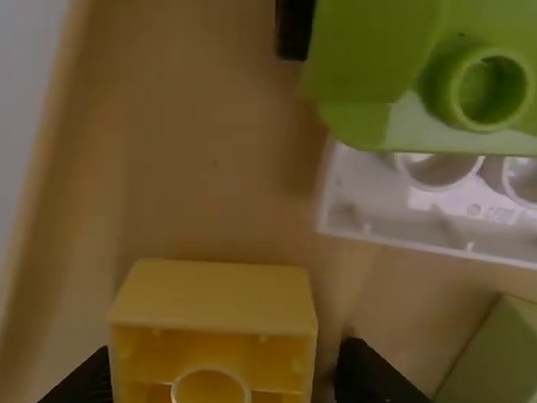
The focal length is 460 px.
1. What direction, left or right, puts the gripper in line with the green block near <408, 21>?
Right.
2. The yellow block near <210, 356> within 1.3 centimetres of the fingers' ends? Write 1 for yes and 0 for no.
0
